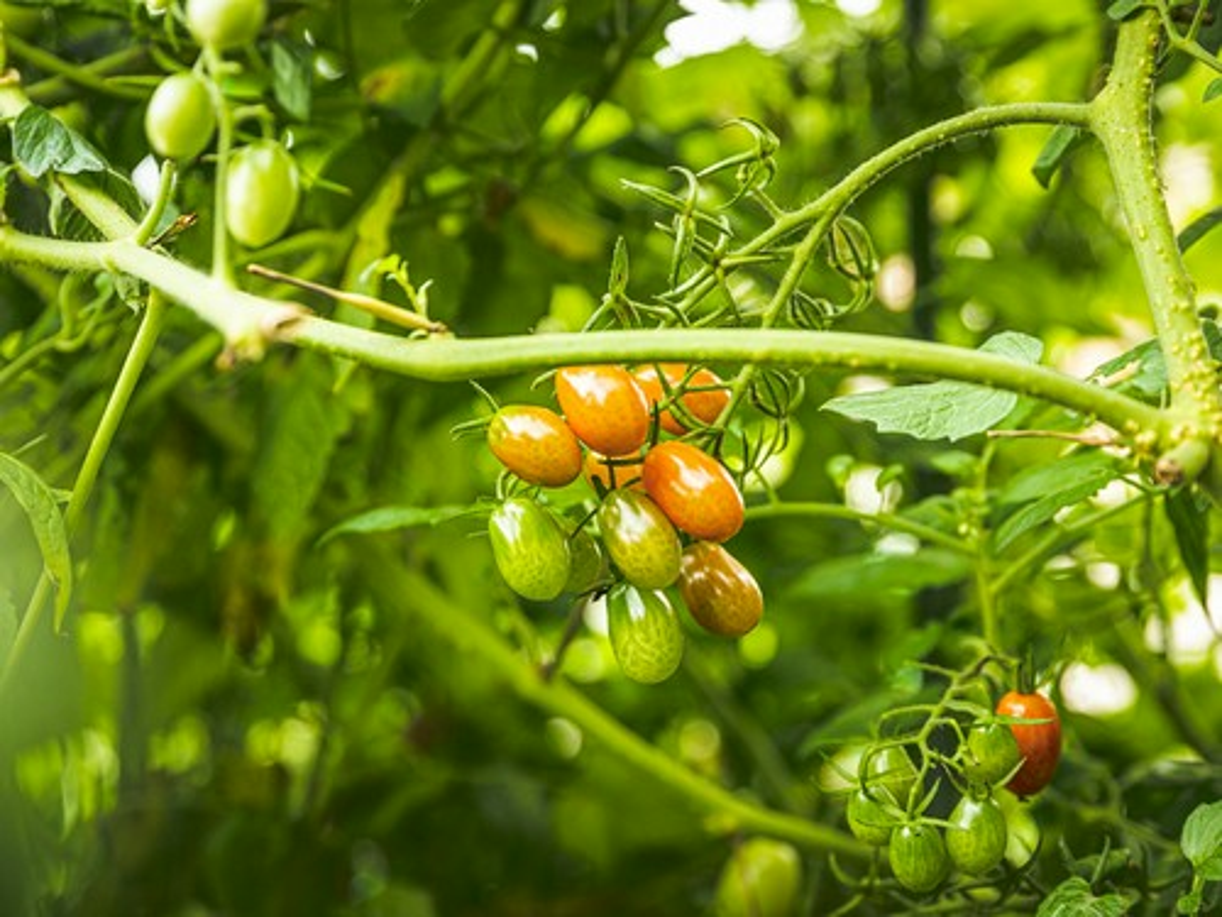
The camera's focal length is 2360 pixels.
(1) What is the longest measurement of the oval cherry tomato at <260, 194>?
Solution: 0.028 meters.
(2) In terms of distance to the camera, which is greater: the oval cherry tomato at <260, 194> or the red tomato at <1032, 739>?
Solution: The red tomato.
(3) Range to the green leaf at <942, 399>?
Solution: 0.694 meters.
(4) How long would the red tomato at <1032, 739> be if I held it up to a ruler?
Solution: 0.031 meters.
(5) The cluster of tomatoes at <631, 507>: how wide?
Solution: 0.089 meters.
